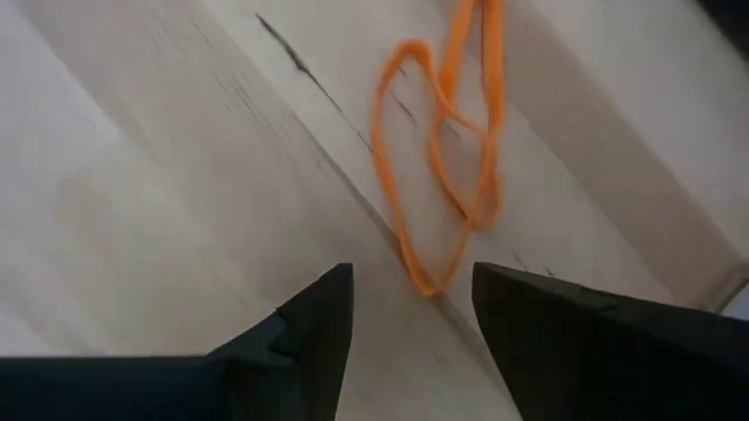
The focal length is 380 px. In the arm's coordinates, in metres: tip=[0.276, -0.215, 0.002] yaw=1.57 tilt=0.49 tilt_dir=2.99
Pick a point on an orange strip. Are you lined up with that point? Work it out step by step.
Orange strip: at (412, 48)
Where the gripper would land: (409, 276)
Error right in the image ≈ 0.001 m
Error up in the image ≈ 0.074 m
Image right, in the arm's axes = (cos(yaw), sin(yaw)) = (cos(1.57), sin(1.57)) = (0.001, 1.000)
Image up, in the arm's axes = (-sin(yaw), cos(yaw)) = (-1.000, 0.001)
Move = error right × image right + error up × image up = 0.001 × (0.001, 1.000) + 0.074 × (-1.000, 0.001) = (-0.074, 0.001) m
Goal = tip + move = (0.276, -0.215) + (-0.074, 0.001) = (0.202, -0.214) m
Distance to move = √((-0.074)² + 0.001²) = 0.074 m
Lined up (within 0.02 m)? 0.074 ≥ 0.02, so no
